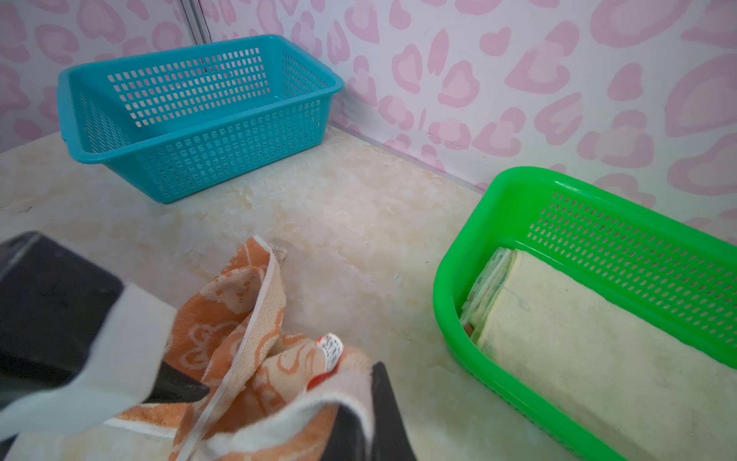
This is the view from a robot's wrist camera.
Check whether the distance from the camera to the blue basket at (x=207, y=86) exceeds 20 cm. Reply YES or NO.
YES
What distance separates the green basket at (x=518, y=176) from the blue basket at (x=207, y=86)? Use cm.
55.7 cm
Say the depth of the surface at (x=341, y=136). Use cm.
50.8 cm
